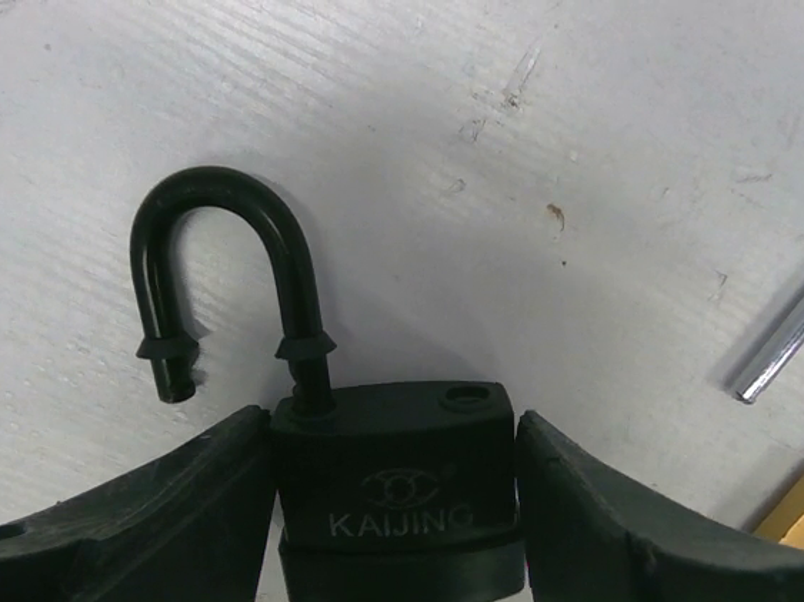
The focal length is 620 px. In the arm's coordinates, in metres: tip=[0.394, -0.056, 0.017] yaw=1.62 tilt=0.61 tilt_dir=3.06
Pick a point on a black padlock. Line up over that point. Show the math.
Black padlock: at (392, 452)
Where the gripper would land: (391, 419)
Gap right in the image ≈ -0.001 m
Gap up in the image ≈ 0.002 m
Image right, in the arm's axes = (cos(yaw), sin(yaw)) = (cos(1.62), sin(1.62)) = (-0.049, 0.999)
Image up, in the arm's axes = (-sin(yaw), cos(yaw)) = (-0.999, -0.049)
Move = gap right × image right + gap up × image up = -0.001 × (-0.049, 0.999) + 0.002 × (-0.999, -0.049) = (-0.002, -0.001) m
New position = tip + move = (0.394, -0.056) + (-0.002, -0.001) = (0.392, -0.057) m
Distance to move = √((-0.002)² + (-0.001)²) = 0.002 m
Lined up before the move (within 0.02 m)? 0.002 < 0.02, so yes
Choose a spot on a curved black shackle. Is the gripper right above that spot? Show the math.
Curved black shackle: at (203, 186)
Where the gripper would land: (391, 419)
Gap right in the image ≈ -0.038 m
Gap up in the image ≈ 0.055 m
Image right, in the arm's axes = (cos(yaw), sin(yaw)) = (cos(1.62), sin(1.62)) = (-0.049, 0.999)
Image up, in the arm's axes = (-sin(yaw), cos(yaw)) = (-0.999, -0.049)
Move = gap right × image right + gap up × image up = -0.038 × (-0.049, 0.999) + 0.055 × (-0.999, -0.049) = (-0.053, -0.041) m
New position = tip + move = (0.394, -0.056) + (-0.053, -0.041) = (0.341, -0.097) m
Distance to move = √((-0.053)² + (-0.041)²) = 0.067 m
Lined up (within 0.02 m)? 0.067 ≥ 0.02, so no
